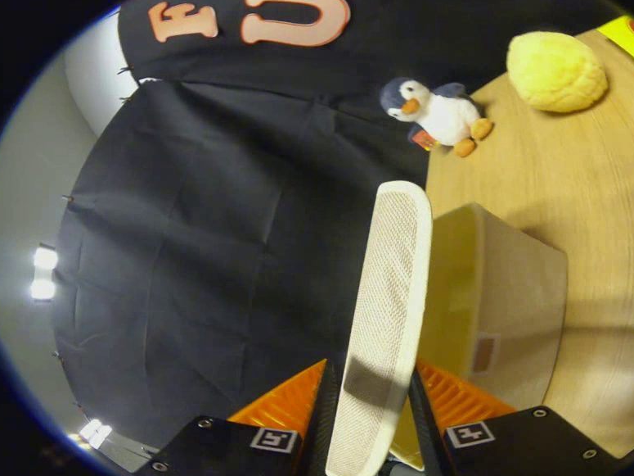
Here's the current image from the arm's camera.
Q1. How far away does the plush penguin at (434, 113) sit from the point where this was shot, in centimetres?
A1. About 43.5 centimetres from the camera.

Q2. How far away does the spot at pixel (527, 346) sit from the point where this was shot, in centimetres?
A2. About 18.2 centimetres from the camera.

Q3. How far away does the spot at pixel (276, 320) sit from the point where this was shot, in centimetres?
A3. About 79.5 centimetres from the camera.

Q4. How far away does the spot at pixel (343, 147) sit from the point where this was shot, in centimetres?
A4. About 86.3 centimetres from the camera.

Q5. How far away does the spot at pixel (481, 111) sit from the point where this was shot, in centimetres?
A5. About 44.8 centimetres from the camera.

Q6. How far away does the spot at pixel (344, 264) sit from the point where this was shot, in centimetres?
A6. About 85.3 centimetres from the camera.

